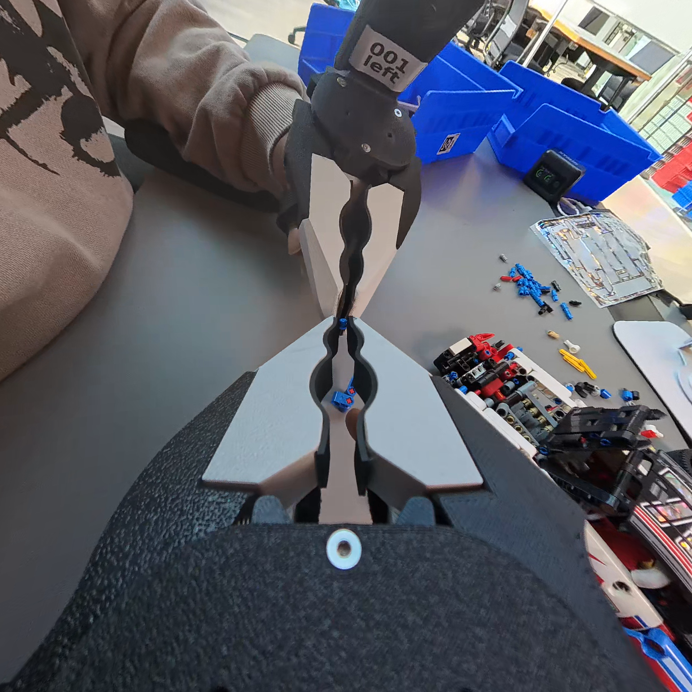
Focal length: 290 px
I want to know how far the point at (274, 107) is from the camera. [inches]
approximately 9.2 inches
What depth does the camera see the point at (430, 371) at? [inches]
approximately 10.1 inches
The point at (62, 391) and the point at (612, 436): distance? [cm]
approximately 31.6 centimetres
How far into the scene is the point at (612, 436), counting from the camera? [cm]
approximately 16.2 centimetres
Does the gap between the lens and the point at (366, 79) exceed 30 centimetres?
no
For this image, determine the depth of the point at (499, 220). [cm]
approximately 44.4 centimetres
